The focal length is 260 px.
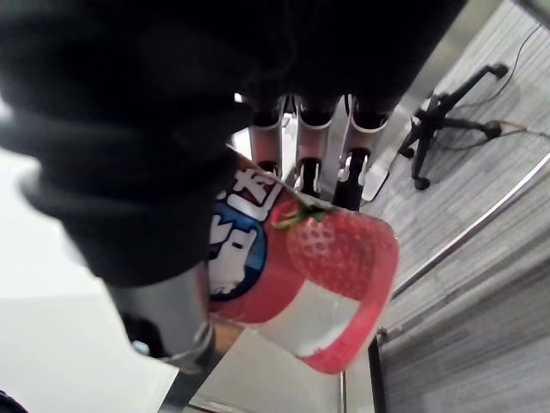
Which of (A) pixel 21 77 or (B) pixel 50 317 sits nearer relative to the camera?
(A) pixel 21 77

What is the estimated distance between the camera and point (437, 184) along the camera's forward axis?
106.7 centimetres

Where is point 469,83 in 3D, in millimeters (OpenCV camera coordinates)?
(827, -548, 1053)

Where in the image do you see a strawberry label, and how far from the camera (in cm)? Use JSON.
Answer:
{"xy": [327, 267], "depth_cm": 8.7}

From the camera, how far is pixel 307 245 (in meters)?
0.088

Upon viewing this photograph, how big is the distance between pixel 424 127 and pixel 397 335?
2.902 ft

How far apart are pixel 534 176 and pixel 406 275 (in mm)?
505

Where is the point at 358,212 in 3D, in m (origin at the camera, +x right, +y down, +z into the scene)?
(0.034, -0.002, 0.096)

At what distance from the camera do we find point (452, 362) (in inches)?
28.97

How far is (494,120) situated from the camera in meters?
0.924

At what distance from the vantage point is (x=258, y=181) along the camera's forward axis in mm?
93

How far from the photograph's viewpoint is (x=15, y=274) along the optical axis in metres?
0.629

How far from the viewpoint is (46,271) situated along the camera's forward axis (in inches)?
25.87

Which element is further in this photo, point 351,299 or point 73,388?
point 73,388

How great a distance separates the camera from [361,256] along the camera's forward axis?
8.7 cm

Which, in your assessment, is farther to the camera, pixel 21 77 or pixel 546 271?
pixel 546 271

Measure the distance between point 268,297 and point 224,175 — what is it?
46mm

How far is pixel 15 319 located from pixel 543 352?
1210 millimetres
